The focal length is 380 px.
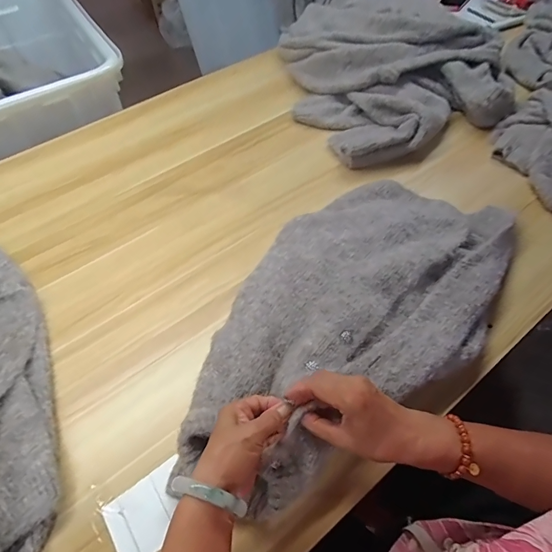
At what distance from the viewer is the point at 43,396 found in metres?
0.50

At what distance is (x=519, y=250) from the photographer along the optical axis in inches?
24.18

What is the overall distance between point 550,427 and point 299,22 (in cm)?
134.8

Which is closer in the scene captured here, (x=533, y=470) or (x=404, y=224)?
(x=533, y=470)

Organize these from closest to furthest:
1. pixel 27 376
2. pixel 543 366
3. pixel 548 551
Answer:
pixel 548 551 → pixel 27 376 → pixel 543 366

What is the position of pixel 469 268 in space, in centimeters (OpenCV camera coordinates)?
(27.4, -1.1, 53.9)

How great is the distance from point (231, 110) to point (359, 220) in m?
0.54

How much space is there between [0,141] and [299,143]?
70.9 centimetres

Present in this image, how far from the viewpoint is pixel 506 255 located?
1.907 ft

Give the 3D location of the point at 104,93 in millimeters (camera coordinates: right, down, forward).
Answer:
(-429, -455, 953)

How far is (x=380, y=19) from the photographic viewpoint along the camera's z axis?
82.2 cm

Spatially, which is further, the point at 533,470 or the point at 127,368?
the point at 127,368

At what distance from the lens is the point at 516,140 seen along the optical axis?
2.403 feet

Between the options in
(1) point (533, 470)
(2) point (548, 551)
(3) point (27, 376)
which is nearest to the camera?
(2) point (548, 551)

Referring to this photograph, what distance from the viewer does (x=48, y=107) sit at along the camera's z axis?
90.3 cm

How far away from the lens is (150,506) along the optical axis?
426 millimetres

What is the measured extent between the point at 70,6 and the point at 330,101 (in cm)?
80.9

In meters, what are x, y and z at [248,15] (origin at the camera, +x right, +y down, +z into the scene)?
(-0.101, -0.940, 1.376)

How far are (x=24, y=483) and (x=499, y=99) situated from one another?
979mm

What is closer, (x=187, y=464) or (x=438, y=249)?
(x=187, y=464)

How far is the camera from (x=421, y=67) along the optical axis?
0.82m

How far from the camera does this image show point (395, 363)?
1.498ft

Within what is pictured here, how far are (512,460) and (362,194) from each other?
455 millimetres
